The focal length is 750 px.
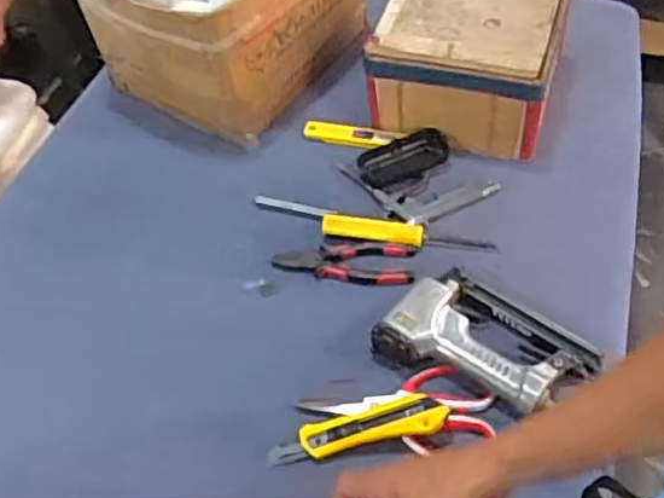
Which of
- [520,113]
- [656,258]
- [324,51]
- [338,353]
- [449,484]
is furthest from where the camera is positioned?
[656,258]

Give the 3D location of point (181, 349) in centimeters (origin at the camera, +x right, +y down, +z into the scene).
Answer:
(-15.7, 10.6, 80.3)

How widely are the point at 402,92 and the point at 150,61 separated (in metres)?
0.316

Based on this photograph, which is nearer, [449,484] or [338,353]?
[449,484]

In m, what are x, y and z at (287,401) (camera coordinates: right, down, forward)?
(-0.042, 0.150, 0.740)

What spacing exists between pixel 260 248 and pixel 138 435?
241mm

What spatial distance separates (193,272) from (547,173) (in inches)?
17.04

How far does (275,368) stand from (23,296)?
28.9cm

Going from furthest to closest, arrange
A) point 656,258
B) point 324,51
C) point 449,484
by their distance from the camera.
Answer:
point 656,258 → point 324,51 → point 449,484

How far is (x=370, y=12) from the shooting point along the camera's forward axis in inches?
42.84

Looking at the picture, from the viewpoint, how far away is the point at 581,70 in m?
1.017

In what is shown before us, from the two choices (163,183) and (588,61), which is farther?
(588,61)

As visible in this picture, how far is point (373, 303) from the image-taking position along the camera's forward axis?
0.796 m

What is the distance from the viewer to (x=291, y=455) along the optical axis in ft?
2.324

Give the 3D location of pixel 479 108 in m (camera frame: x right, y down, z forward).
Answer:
(0.175, -0.166, 0.868)

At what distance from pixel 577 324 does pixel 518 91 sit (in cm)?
27.5

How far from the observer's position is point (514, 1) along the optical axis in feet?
2.919

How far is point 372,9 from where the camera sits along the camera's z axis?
108.6cm

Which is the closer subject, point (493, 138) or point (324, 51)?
point (493, 138)

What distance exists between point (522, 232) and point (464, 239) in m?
0.067

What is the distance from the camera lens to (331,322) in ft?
2.589

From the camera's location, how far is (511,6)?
2.900 ft

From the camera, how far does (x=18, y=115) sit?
5.511ft
